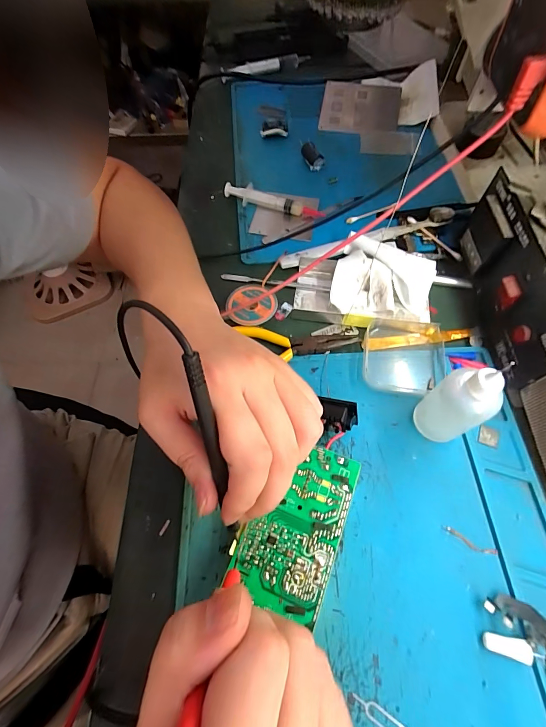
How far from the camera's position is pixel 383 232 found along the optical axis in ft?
1.09

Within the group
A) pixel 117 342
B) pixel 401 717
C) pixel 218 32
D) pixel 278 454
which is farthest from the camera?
pixel 117 342

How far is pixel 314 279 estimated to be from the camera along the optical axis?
1.072 feet

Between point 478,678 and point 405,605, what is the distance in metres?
0.05

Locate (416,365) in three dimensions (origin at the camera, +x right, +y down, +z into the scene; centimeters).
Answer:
(12.1, 0.1, 28.5)

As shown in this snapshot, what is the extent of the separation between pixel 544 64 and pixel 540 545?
0.927 feet

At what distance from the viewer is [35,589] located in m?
0.32

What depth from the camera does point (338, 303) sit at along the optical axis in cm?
30.6

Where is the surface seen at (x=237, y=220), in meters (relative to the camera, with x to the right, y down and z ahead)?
(-0.039, -0.156, 0.365)

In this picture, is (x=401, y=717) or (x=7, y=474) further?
(x=7, y=474)

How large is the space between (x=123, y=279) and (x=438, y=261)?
1.18 meters

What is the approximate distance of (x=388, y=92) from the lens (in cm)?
44.2

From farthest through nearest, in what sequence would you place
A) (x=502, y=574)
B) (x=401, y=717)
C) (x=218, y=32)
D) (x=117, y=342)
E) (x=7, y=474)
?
(x=117, y=342) > (x=218, y=32) > (x=7, y=474) > (x=502, y=574) > (x=401, y=717)

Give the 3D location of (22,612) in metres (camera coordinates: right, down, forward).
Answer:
(-0.233, 0.231, 0.314)

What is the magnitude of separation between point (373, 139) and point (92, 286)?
3.726ft

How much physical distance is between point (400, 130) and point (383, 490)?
1.450 feet

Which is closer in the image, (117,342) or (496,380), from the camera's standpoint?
(496,380)

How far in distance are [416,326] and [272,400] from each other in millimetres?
176

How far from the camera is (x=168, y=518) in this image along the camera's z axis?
0.23 meters

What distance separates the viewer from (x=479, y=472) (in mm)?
243

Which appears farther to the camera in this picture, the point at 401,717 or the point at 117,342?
the point at 117,342

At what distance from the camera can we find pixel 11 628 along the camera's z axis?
305 millimetres

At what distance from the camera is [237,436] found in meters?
0.15
